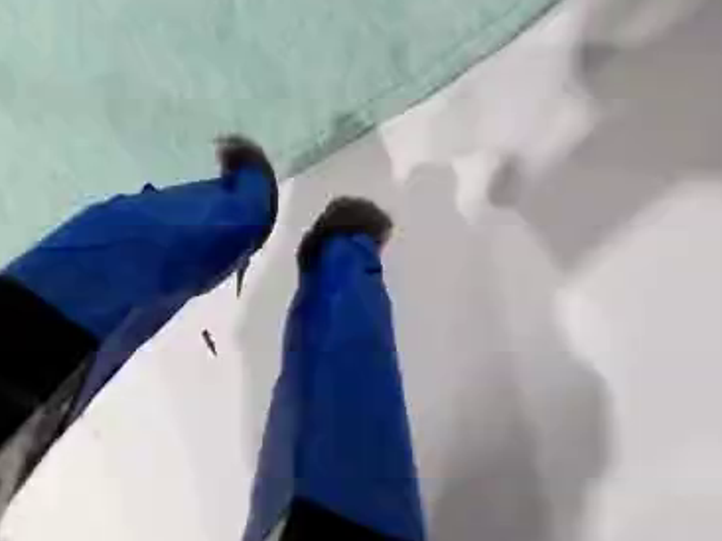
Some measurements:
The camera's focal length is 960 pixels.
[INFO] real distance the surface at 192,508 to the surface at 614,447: 10.1 cm.
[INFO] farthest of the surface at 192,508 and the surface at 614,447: The surface at 192,508.
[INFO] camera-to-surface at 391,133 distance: 20.7 cm.
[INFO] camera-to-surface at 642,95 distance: 18.6 cm.
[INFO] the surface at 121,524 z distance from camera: 24.0 cm.
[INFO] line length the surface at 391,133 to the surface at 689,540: 9.9 cm.
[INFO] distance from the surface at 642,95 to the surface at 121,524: 15.8 cm.
